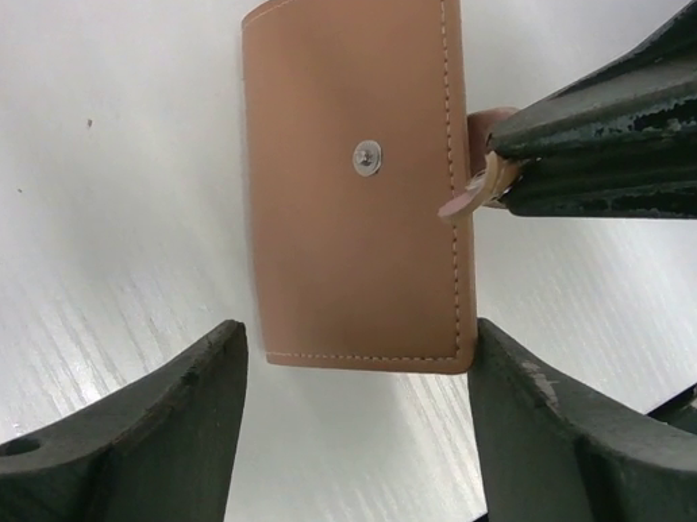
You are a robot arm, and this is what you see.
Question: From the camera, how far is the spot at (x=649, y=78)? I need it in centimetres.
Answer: 9

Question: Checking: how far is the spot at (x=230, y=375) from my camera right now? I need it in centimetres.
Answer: 13

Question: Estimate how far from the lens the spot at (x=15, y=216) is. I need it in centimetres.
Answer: 18

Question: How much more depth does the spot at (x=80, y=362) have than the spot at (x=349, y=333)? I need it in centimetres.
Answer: 3

